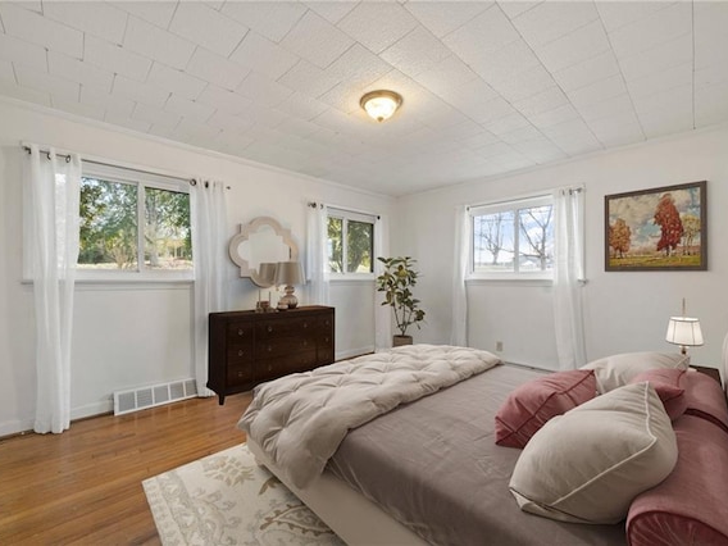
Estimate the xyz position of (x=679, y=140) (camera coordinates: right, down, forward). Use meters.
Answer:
(2.92, -1.23, 3.23)

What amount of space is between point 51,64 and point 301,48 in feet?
5.22

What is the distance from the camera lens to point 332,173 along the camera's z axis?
14.0ft

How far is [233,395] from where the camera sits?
3.35 meters

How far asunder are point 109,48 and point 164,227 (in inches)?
67.5

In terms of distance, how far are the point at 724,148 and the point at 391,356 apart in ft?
11.2

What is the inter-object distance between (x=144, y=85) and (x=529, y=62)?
99.2 inches

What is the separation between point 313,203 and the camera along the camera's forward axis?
435 cm

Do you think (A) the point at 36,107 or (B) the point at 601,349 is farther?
(B) the point at 601,349

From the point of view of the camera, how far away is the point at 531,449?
103cm

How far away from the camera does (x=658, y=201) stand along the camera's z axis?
3334mm

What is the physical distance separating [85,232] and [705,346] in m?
5.59

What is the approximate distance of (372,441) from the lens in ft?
4.51

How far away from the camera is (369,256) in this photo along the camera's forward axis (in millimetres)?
5324

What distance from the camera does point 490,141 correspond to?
129 inches

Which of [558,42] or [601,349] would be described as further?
[601,349]

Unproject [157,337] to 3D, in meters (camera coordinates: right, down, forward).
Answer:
(-1.99, 0.62, 3.12)

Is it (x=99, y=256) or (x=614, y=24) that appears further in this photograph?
(x=99, y=256)

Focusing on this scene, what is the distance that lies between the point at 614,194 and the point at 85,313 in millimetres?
5153

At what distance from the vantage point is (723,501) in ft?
2.47

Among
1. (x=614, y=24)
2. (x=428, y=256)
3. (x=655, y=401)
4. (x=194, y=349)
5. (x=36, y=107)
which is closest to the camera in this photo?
(x=655, y=401)

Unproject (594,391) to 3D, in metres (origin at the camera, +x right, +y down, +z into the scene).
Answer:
(0.98, 0.51, 1.48)

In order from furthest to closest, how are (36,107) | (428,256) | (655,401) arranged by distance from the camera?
1. (428,256)
2. (36,107)
3. (655,401)
